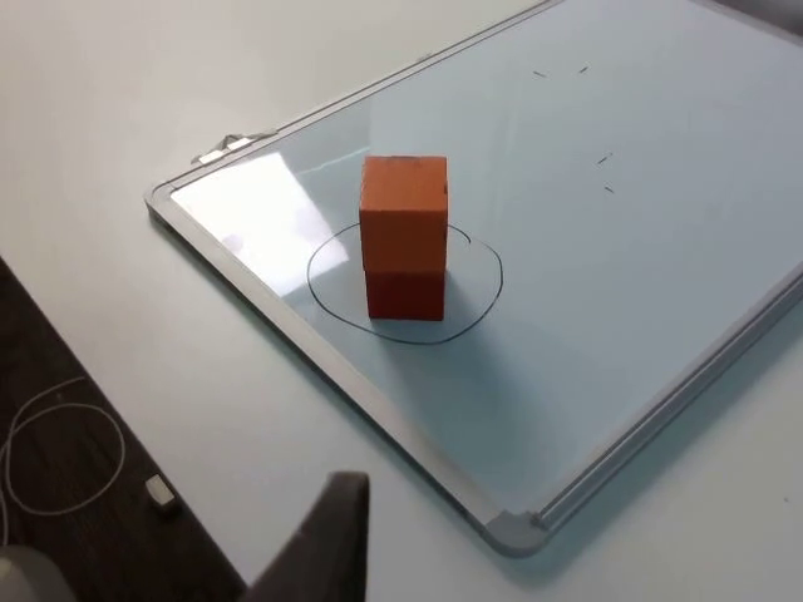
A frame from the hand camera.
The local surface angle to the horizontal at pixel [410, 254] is 88°.
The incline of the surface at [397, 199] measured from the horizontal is 2°.
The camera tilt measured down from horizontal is 47°.
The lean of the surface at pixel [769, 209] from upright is 90°.
